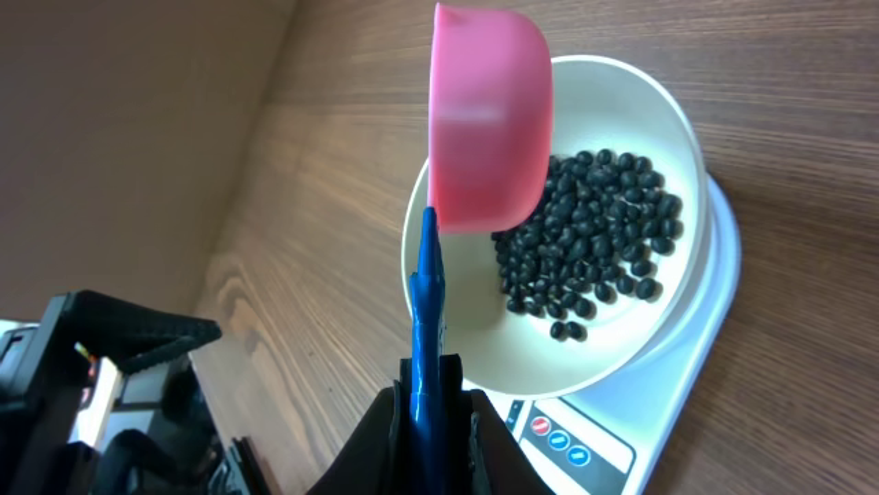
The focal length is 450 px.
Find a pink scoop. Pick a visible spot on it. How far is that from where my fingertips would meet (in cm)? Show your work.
Where the fingertips would meet: at (433, 410), depth: about 9.5 cm
Pink scoop: at (489, 125), depth: about 12.3 cm
Forward = object depth - fingertip depth = 12.3 - 9.5 = 2.8 cm
Right of the fingertips: about 1.5 cm
Down from the fingertips: about -6.8 cm
Distance = sqrt(forward^2 + right^2 + down^2) = sqrt(2.8^2 + 1.5^2 + (-6.8)^2) = 7.5 cm
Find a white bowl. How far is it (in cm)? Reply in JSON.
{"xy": [618, 110], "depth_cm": 22.5}
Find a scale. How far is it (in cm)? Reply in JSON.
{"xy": [591, 433], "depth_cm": 25.0}
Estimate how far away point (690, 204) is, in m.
0.216
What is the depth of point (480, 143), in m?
0.124
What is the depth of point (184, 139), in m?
0.794
